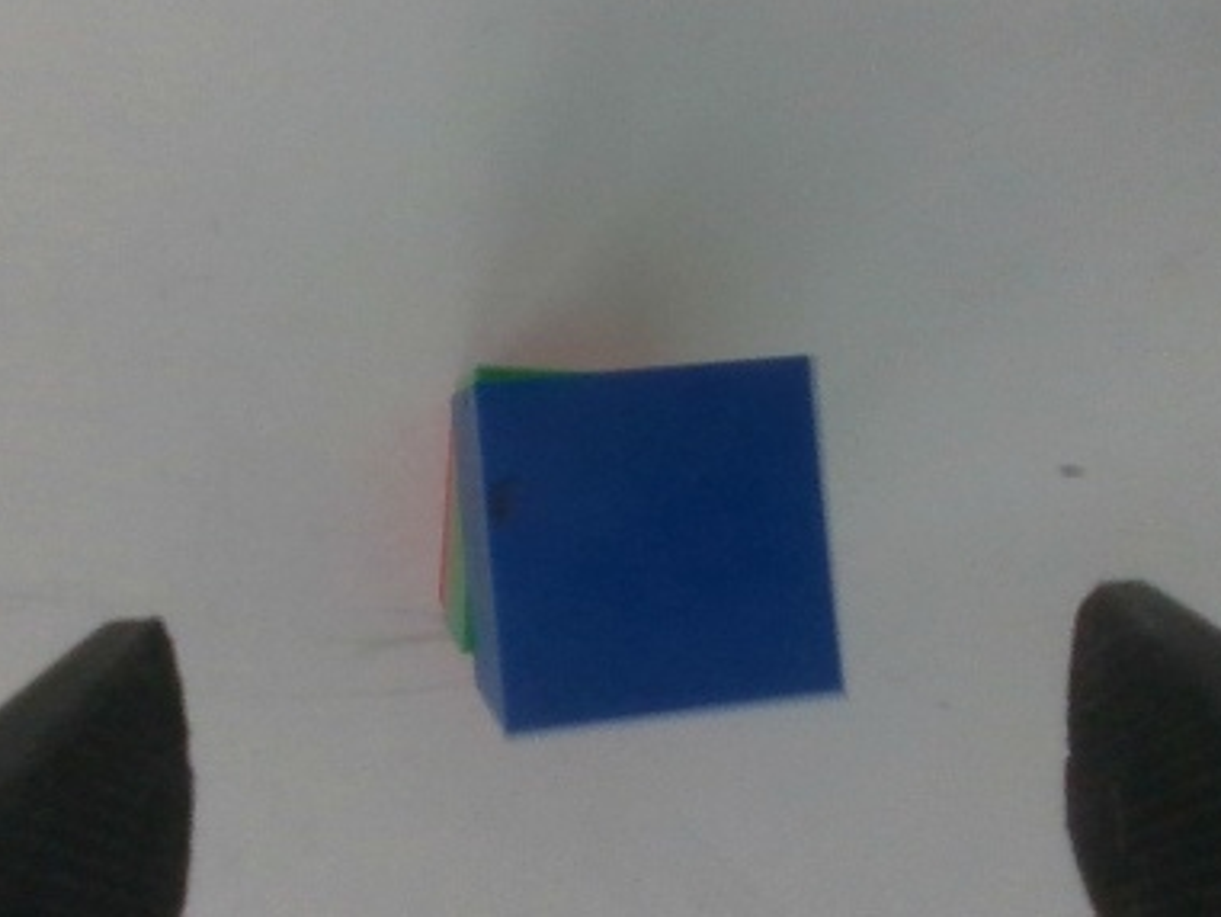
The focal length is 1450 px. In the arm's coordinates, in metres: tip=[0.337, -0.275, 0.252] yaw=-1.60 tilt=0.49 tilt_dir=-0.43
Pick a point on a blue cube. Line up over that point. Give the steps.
Blue cube: at (655, 543)
Where the gripper would land: (499, 610)
Error right in the image: about 0.024 m
Error up in the image: about 0.009 m
Image right, in the arm's axes = (cos(yaw), sin(yaw)) = (cos(-1.60), sin(-1.60)) = (-0.029, -1.000)
Image up, in the arm's axes = (-sin(yaw), cos(yaw)) = (1.000, -0.029)
Move = error right * image right + error up * image up = 0.024 * (-0.029, -1.000) + 0.009 * (1.000, -0.029) = (0.008, -0.024) m
Goal = tip + move = (0.337, -0.275) + (0.008, -0.024) = (0.345, -0.299) m
Length of the move = sqrt(0.008^2 + (-0.024)^2) = 0.025 m
Lined up already (within 0.02 m)? 0.025 >= 0.02, so no
